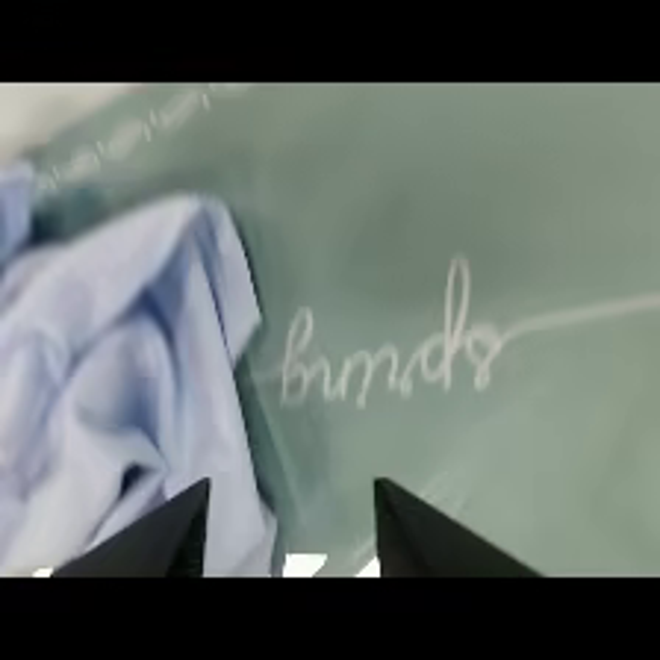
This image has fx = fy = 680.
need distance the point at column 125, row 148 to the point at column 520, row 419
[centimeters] 19.7 cm.
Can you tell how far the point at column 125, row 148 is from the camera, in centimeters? 29.2 cm.
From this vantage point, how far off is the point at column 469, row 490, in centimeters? 24.5 cm.
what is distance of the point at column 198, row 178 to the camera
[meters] 0.273 m.
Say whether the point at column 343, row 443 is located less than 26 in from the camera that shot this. Yes.
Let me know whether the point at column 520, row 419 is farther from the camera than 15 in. No.
